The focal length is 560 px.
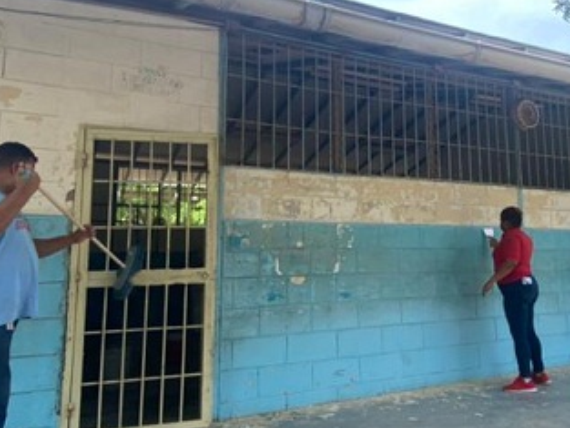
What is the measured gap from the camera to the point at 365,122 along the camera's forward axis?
5013mm

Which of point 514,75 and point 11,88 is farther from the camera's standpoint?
point 514,75

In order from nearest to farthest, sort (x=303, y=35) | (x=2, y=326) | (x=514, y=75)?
1. (x=2, y=326)
2. (x=303, y=35)
3. (x=514, y=75)

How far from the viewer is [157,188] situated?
4106 mm

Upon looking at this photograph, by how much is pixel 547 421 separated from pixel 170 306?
2646 mm

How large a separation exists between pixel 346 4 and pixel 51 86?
2234mm

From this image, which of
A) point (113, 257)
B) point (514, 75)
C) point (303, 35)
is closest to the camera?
point (113, 257)

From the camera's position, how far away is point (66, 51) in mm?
3943

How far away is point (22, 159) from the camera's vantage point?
2.92 meters

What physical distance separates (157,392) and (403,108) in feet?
10.3

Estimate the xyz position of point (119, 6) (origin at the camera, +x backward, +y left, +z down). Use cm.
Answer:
(-405, 112, -146)

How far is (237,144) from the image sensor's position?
4.44 metres

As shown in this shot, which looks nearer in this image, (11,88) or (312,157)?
(11,88)

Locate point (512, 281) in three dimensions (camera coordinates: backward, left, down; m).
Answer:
(-4.57, -1.94, 0.56)

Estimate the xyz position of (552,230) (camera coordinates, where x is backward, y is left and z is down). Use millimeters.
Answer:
(-5559, -2801, 165)

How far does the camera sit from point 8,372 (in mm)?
2753

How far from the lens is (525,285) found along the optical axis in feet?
14.9

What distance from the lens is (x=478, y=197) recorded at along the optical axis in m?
5.23

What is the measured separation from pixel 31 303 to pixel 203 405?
1.57 m

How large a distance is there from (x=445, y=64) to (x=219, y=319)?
10.0 feet

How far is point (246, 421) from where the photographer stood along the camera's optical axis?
4057mm

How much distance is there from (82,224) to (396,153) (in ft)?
8.70

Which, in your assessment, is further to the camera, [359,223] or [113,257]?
[359,223]
